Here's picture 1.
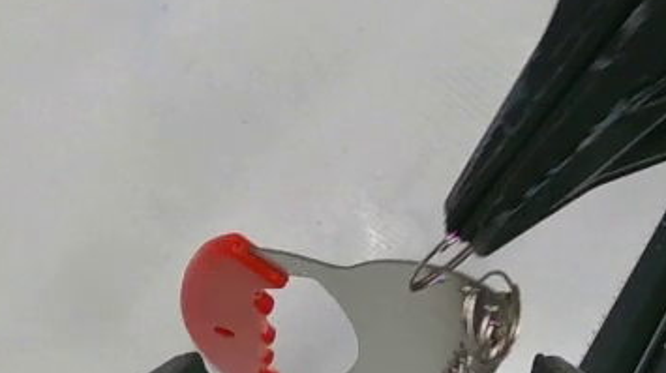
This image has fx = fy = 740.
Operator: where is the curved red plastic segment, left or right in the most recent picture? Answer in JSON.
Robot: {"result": "left"}
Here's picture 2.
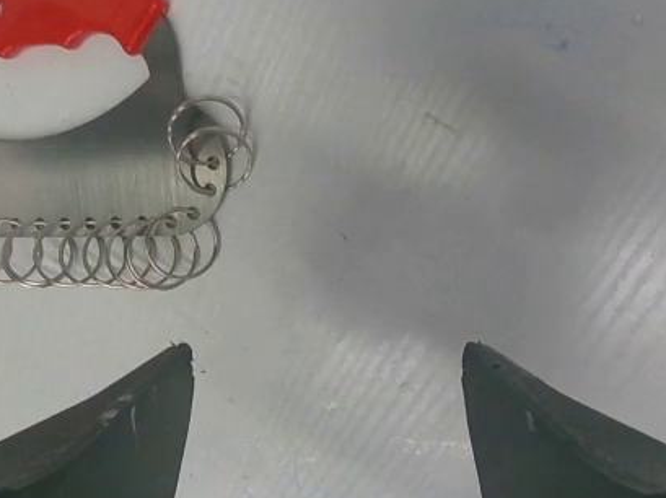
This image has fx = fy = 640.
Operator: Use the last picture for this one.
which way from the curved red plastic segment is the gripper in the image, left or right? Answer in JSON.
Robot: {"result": "right"}
